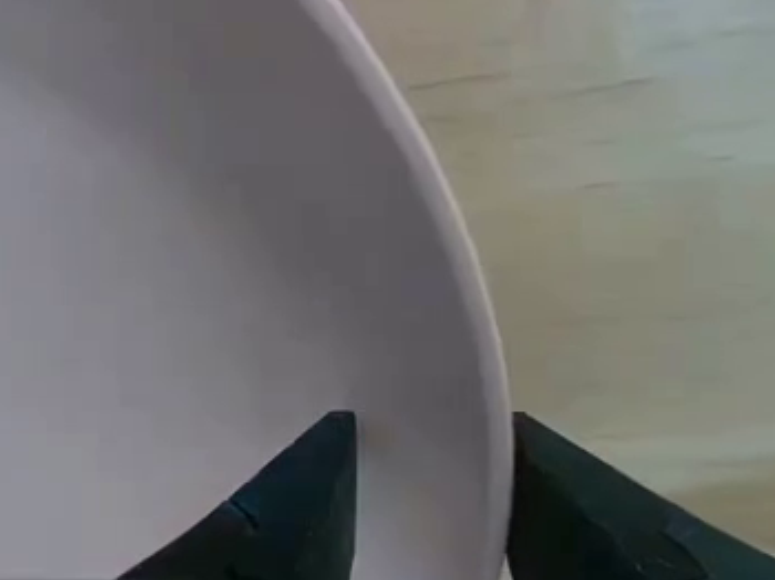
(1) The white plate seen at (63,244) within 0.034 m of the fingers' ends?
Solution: No.
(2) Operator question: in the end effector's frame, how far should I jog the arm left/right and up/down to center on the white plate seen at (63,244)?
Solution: Left: 0.057 m, up: 0.029 m.
